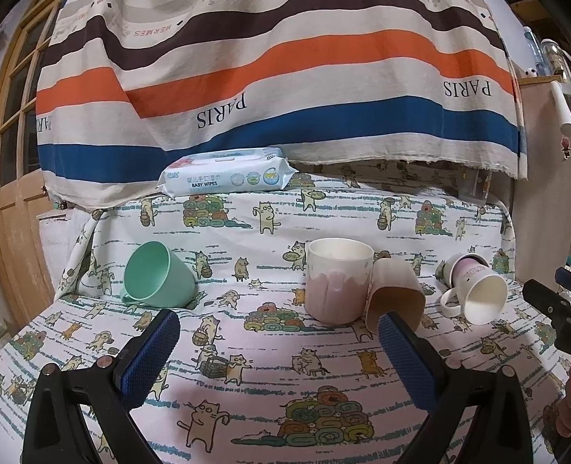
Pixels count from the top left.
Prompt: depth from camera for the spot at pixel (x=159, y=424)
I need it in cm. Answer in JSON.
Response: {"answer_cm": 12}

Prompt: If I'm looking through this camera, how far away is the spot at pixel (x=160, y=387)? I need it in cm. Answer in JSON.
Response: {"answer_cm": 16}

Prompt: distance from camera to the spot at pixel (x=256, y=250)? I need it in cm. Answer in JSON.
Response: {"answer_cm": 37}

Prompt: which is nearer, the spot at pixel (x=177, y=279) or the spot at pixel (x=383, y=183)
Answer in JSON.
Response: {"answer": "spot at pixel (x=177, y=279)"}

Prompt: What's the distance to the spot at pixel (x=101, y=140) from the camera position? I need it in cm. Answer in JSON.
Response: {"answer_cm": 28}

